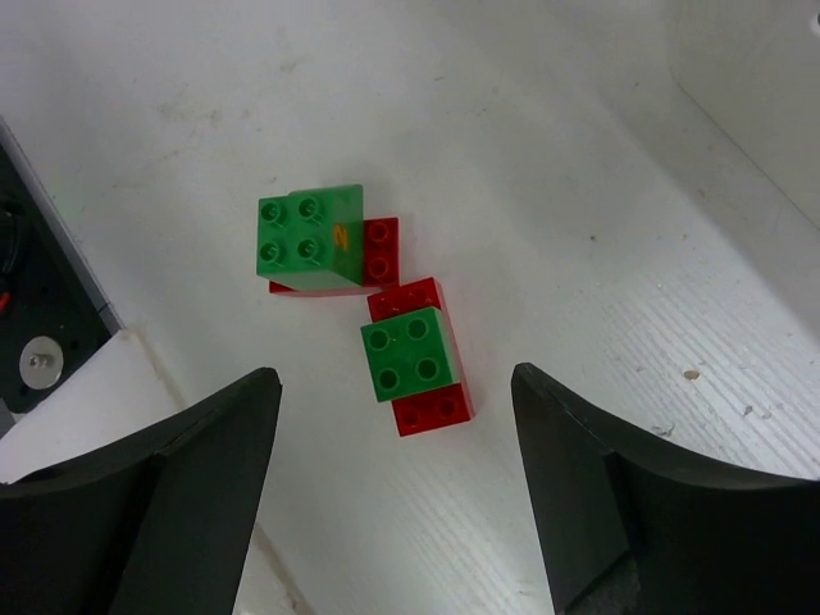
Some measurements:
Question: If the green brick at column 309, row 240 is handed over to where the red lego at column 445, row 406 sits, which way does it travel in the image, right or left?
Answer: right

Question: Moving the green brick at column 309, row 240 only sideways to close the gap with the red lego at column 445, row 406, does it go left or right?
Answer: right

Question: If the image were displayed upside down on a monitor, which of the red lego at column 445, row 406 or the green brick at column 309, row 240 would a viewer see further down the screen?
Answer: the green brick

